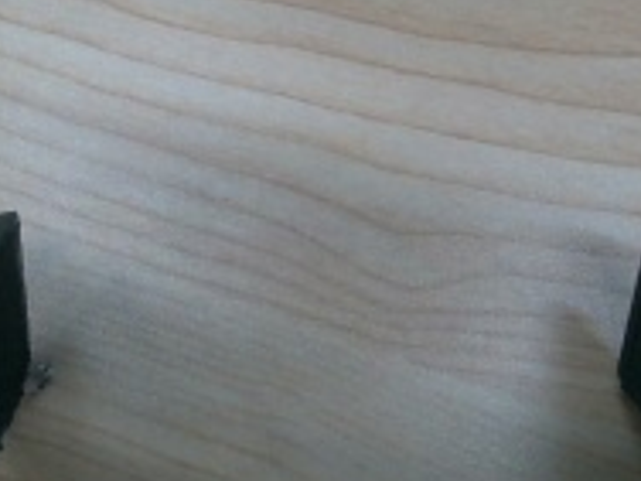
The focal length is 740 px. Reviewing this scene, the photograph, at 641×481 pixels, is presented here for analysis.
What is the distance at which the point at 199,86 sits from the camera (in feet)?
0.395

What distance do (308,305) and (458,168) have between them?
0.108ft

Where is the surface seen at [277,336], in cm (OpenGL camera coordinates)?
(-0.6, -1.3, -10.3)

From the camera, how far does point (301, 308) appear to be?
0.343 ft

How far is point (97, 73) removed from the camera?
12.0 centimetres

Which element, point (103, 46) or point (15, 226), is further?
point (103, 46)

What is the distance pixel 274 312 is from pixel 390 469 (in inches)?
1.01

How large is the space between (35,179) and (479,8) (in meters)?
0.081

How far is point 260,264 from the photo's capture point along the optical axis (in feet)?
0.351

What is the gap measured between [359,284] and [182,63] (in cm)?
4.9

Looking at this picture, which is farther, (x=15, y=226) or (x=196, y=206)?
(x=196, y=206)

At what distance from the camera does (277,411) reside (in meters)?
0.098

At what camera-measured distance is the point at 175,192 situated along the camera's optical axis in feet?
0.365

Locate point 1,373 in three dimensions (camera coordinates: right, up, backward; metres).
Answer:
(-0.035, -0.015, -0.079)

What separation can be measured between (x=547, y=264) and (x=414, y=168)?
0.024m

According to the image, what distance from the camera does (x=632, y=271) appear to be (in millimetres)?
111

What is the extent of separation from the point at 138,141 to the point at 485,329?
0.195 feet

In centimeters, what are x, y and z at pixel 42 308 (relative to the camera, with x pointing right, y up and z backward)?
(-3.9, -1.0, -10.2)

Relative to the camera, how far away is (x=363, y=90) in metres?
0.122

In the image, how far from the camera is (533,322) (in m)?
0.106

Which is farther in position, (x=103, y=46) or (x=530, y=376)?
(x=103, y=46)
